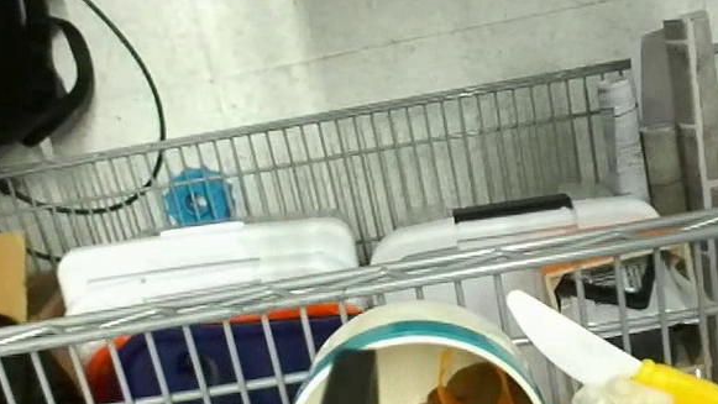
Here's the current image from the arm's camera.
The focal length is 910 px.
Of the rack at pixel x=46, y=326 and the spot at x=209, y=43, the one sitting further away is the spot at x=209, y=43.
Of the spot at x=29, y=134 and the spot at x=698, y=194, the one sitting further away is the spot at x=29, y=134.
Of the spot at x=72, y=164 and the spot at x=344, y=251, the one sitting further away is the spot at x=72, y=164.
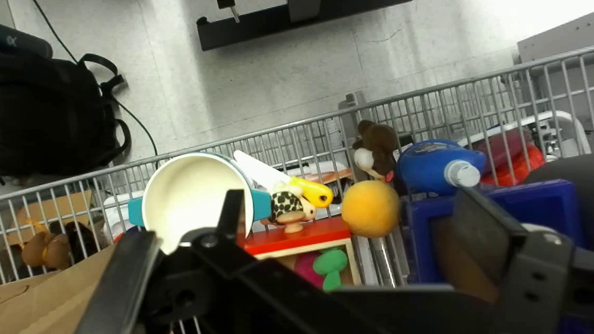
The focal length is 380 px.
Of the spot at x=331, y=319 and the blue bottle at pixel x=438, y=167, the one sitting further away is the blue bottle at pixel x=438, y=167.
Of the spot at x=375, y=304 and the orange ball at pixel x=371, y=208, the one sitting further away is the orange ball at pixel x=371, y=208.
Of the spot at x=136, y=238 and the spot at x=175, y=115, the one sitting further away is the spot at x=175, y=115.
